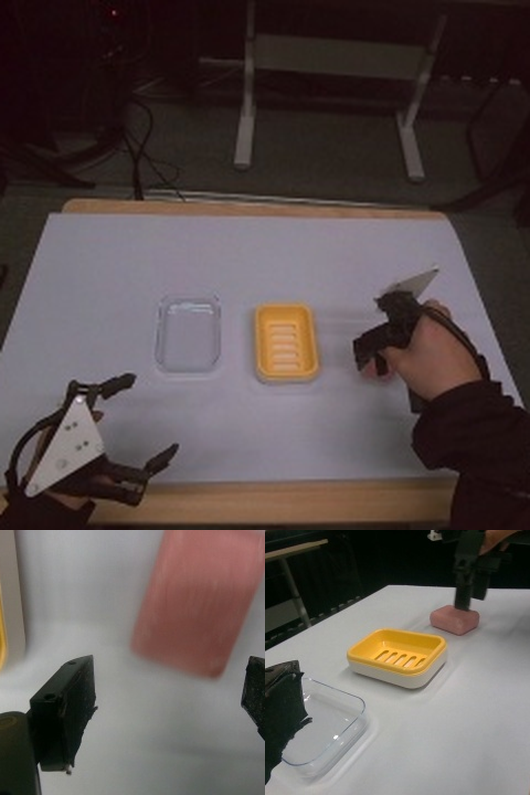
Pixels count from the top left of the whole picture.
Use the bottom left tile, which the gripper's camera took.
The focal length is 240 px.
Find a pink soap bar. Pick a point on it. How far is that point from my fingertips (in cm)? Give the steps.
Where the fingertips would meet: at (164, 680), depth ~ 11.2 cm
Pink soap bar: at (201, 599), depth ~ 11.5 cm
Forward = object depth - fingertip depth = 11.5 - 11.2 = 0.3 cm
Right of the fingertips ~ 1.8 cm
Down from the fingertips ~ -3.9 cm
Straight-line distance = sqrt(forward**2 + right**2 + down**2) = sqrt(0.3**2 + 1.8**2 + (-3.9)**2) = 4.3 cm
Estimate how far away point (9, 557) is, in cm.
13.1
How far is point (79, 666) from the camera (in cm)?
9.0
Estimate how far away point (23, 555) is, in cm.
14.6
